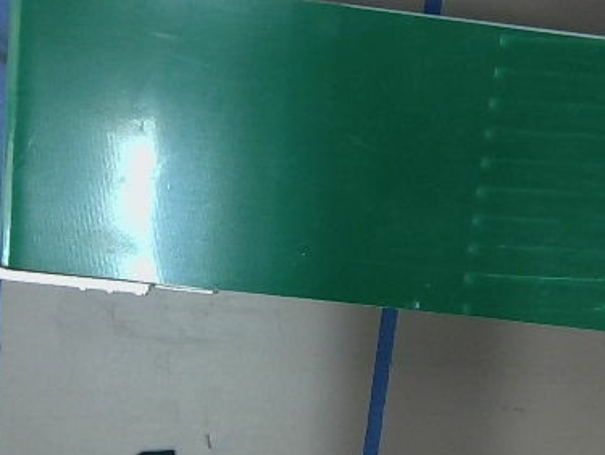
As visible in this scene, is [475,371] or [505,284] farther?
[475,371]

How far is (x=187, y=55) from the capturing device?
0.36 m

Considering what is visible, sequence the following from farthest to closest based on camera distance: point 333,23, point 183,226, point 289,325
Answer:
point 289,325
point 183,226
point 333,23

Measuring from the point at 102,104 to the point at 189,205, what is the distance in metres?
0.07

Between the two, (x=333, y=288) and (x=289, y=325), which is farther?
(x=289, y=325)

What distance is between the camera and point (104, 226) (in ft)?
1.26

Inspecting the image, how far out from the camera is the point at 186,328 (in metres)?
0.47

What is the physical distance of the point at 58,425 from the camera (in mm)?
487

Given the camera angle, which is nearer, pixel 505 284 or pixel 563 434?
pixel 505 284

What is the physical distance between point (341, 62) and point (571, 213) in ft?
0.46

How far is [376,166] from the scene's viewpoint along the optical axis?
14.74 inches

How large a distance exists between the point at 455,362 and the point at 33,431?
0.27 meters

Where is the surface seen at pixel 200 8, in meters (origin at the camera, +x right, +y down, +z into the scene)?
(-0.049, -0.106, 0.360)

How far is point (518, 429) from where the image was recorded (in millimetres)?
478

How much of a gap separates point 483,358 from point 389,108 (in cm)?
18.7

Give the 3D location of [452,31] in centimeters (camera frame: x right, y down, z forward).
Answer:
(7.3, -9.6, 35.8)

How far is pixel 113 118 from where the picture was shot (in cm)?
37.3

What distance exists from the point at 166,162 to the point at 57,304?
0.479 feet

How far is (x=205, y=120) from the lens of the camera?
0.37 meters

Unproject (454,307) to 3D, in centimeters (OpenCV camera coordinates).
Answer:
(7.9, 4.1, 38.6)

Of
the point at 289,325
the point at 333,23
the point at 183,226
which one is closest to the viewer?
the point at 333,23

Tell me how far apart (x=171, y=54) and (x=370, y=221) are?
12.9 centimetres

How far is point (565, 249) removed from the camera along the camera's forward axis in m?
0.38
